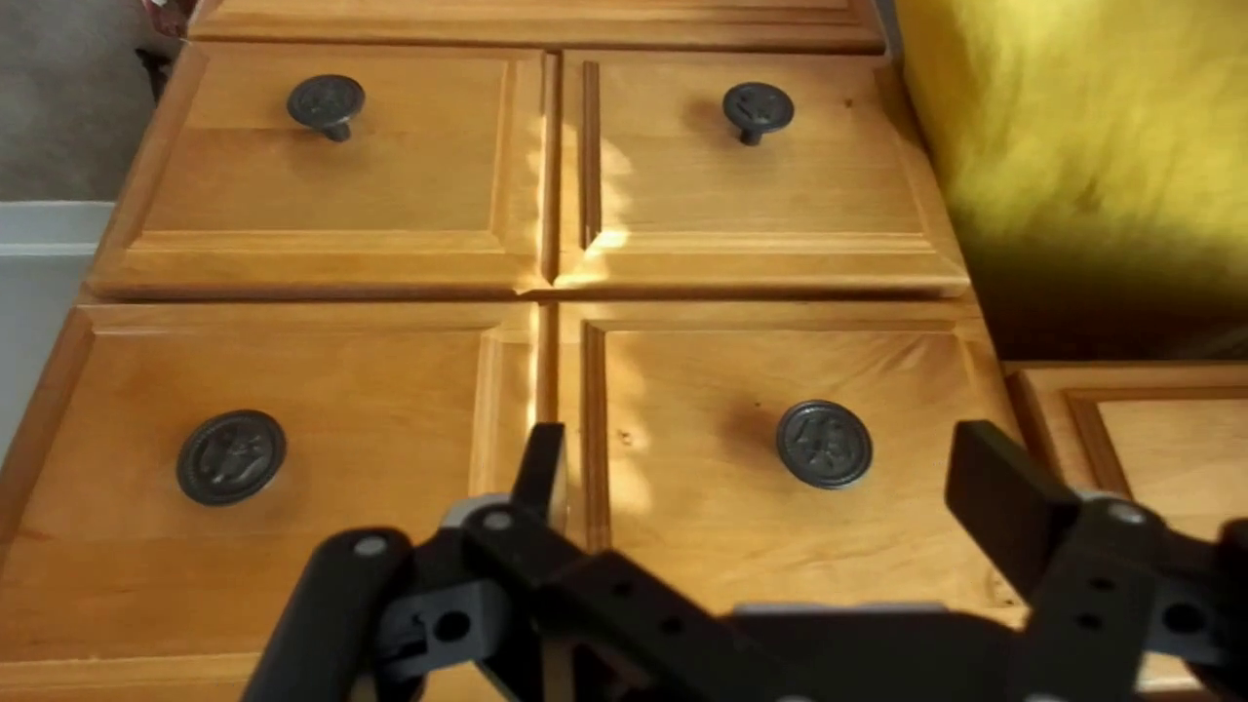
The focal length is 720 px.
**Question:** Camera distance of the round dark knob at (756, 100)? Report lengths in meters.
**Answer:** 0.309

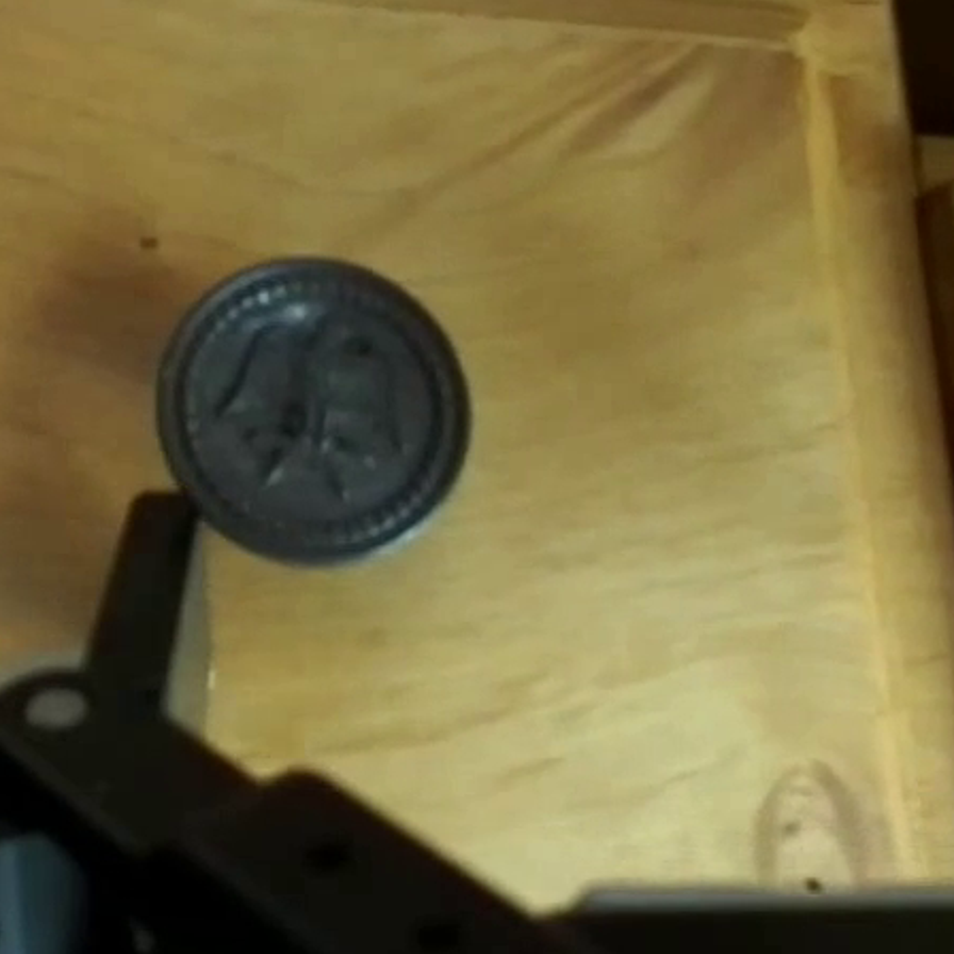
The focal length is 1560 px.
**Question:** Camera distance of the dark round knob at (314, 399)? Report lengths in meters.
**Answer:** 0.152

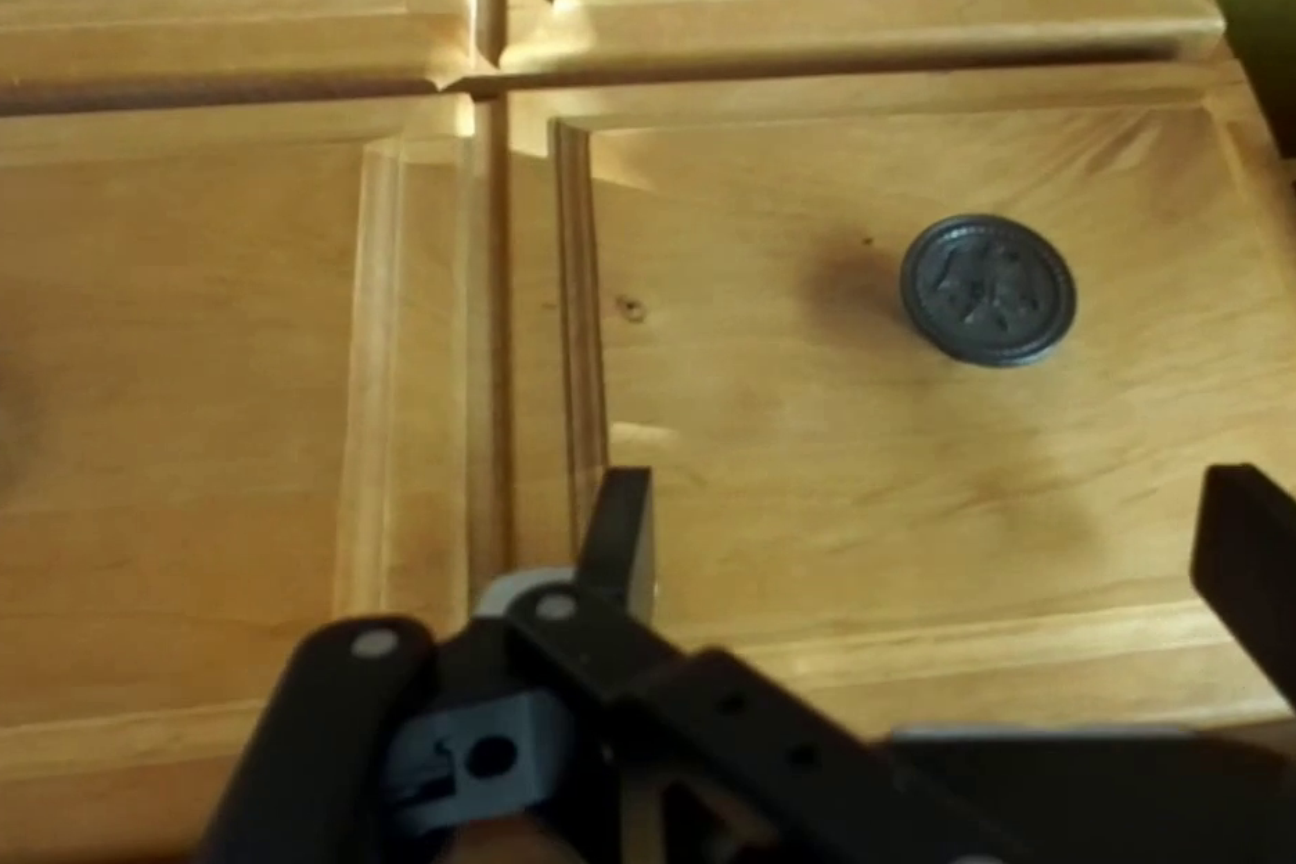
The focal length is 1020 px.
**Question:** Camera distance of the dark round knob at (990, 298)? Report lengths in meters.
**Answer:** 0.177

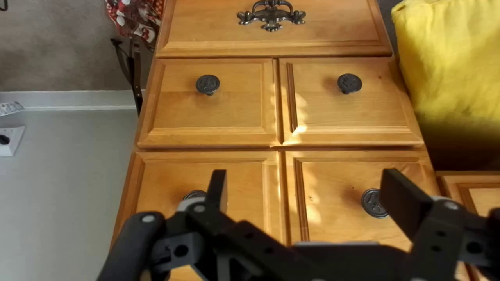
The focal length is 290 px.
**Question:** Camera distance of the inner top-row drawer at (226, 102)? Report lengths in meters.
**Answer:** 0.374

